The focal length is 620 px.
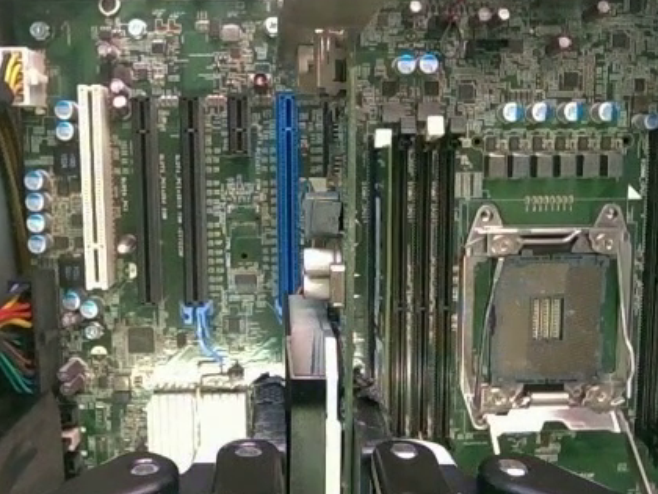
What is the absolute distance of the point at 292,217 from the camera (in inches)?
10.47

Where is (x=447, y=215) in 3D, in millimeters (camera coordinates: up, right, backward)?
(14, 51, -273)

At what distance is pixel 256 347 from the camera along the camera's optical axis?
0.279 m

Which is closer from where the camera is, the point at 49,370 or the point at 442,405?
the point at 49,370

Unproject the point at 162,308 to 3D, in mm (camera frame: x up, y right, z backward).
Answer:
(-27, -74, -272)

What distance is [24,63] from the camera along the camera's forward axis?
0.752 ft

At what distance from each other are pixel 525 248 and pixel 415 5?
116mm

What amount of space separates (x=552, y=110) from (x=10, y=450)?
25.2 centimetres

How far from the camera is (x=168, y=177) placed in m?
0.263

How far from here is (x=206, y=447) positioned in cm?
28.0

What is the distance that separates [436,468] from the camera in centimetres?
10.5

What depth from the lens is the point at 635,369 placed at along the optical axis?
29.6 cm

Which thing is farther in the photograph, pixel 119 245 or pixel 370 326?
pixel 370 326

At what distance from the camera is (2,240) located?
25.3 cm

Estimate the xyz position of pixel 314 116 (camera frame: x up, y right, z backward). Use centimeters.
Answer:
(5.6, -0.7, -26.4)

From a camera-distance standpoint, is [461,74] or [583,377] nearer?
[461,74]

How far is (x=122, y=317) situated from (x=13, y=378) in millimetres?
51

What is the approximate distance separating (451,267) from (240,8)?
145 mm

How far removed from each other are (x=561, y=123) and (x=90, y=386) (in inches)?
9.45

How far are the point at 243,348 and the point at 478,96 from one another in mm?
152

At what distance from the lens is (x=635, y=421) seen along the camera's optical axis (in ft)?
0.983
